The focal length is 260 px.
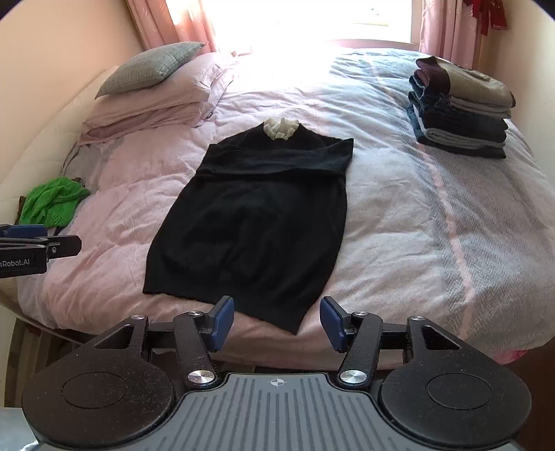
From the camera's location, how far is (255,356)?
434 millimetres

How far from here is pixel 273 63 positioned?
1004 millimetres

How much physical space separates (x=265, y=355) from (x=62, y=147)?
1.235 metres

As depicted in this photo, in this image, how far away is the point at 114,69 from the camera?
3.427 ft

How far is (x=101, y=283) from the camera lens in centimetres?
49.5

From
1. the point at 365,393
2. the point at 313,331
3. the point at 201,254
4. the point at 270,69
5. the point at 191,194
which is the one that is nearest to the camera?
the point at 365,393

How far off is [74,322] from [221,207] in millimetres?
500

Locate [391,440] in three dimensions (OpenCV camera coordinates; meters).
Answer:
(0.023, 0.039, 0.035)

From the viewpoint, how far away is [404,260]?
421mm

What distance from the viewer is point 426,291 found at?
379mm

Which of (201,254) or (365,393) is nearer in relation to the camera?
(365,393)

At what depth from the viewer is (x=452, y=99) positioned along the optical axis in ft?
1.525

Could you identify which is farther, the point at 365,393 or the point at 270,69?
the point at 270,69

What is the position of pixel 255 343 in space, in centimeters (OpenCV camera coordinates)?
(-3.0, 17.7, 41.5)

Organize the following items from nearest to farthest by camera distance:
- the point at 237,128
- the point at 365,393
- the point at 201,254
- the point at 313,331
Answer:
the point at 365,393 → the point at 313,331 → the point at 201,254 → the point at 237,128

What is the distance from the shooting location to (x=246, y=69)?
100.8 cm

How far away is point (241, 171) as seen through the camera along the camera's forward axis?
61.3cm

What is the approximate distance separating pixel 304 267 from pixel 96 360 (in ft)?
1.335

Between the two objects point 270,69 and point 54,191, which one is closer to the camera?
point 54,191

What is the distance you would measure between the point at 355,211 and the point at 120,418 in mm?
506

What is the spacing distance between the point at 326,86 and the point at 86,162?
997 mm

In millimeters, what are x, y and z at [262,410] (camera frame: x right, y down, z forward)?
(-2, 37, 47)

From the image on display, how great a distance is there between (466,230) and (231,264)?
0.485m
